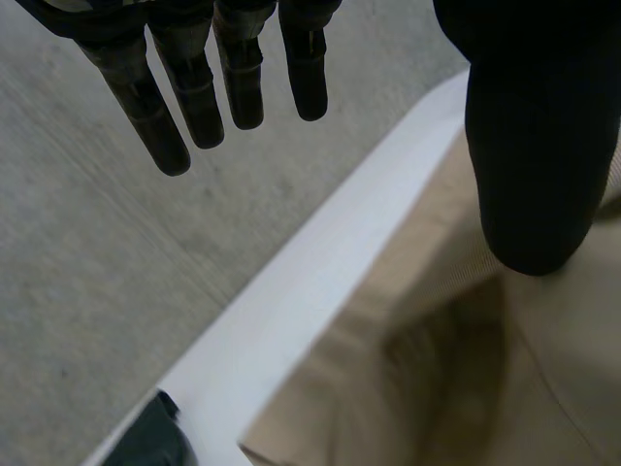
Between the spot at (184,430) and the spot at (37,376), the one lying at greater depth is the spot at (37,376).
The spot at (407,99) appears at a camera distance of 83 centimetres.
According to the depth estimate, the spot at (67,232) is 50 centimetres from the camera.
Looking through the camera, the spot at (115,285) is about 52 centimetres away.
